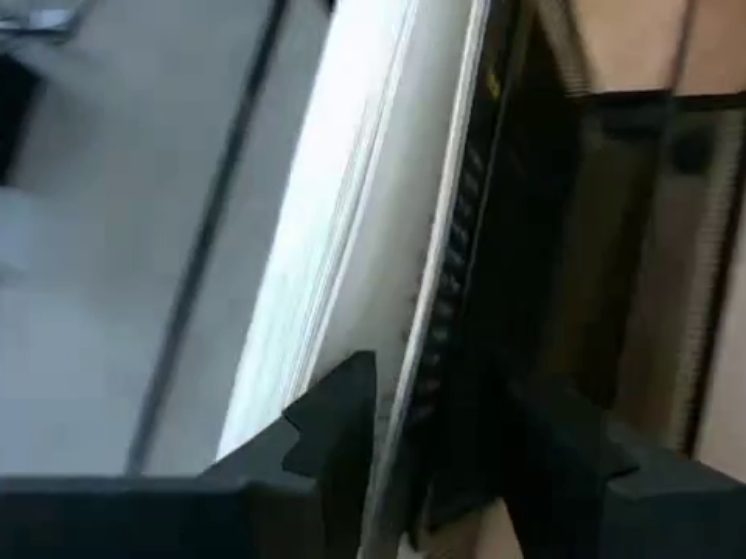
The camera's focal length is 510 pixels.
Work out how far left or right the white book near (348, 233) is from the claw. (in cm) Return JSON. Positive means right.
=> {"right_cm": -1.7}
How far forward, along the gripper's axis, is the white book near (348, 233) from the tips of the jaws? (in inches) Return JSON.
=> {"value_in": 0.2}
